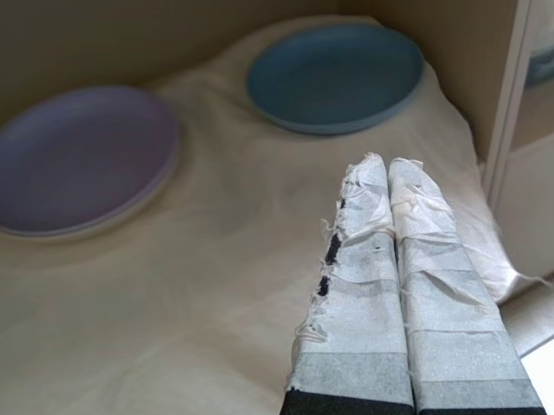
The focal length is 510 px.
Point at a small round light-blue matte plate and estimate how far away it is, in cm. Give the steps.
Position in the image: (334, 76)
Opposite edges: (246, 91), (424, 68)
Span in the image = √((424 − 246)² + (91 − 68)²) = 179 px
Physical span ≈ 19.3 cm
Depth = focal length × physical span / span in the image = 510 × 19.3 / 179 = 55.0 cm
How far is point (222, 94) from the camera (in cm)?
54.4
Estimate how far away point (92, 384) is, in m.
0.378
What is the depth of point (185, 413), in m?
0.391
